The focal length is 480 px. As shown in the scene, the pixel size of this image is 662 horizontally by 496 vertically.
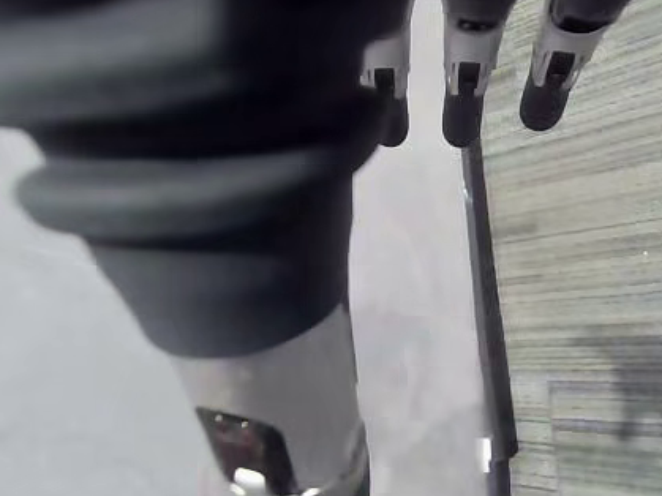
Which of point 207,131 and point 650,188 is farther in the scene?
point 650,188

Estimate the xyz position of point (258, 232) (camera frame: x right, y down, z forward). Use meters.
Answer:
(-0.008, -0.002, 0.055)

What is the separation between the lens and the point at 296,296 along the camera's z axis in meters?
0.062

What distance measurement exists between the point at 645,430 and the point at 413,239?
1.176 ft

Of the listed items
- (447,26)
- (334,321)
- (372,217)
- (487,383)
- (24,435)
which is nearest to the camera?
(334,321)

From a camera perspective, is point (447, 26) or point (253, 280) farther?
point (447, 26)

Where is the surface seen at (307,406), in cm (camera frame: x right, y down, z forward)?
(-0.3, 2.4, 7.3)

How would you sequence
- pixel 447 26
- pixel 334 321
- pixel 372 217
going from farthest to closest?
pixel 372 217 → pixel 447 26 → pixel 334 321

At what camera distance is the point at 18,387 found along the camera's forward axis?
245 mm

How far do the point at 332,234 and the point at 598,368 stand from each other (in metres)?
0.621

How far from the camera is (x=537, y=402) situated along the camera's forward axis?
60.7 cm

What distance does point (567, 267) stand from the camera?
602mm

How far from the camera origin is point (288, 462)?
0.253 ft

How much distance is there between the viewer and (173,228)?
52 millimetres

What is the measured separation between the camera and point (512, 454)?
61.5 centimetres

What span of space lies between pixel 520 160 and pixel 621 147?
0.440 feet

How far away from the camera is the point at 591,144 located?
60.0 centimetres

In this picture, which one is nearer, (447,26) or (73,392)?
(447,26)

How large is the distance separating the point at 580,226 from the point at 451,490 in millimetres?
369

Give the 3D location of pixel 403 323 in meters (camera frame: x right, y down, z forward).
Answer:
(0.078, 0.080, 0.498)

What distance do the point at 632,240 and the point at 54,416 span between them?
60.0 centimetres

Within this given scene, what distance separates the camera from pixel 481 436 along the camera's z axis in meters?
0.595

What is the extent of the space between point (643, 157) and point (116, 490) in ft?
2.068
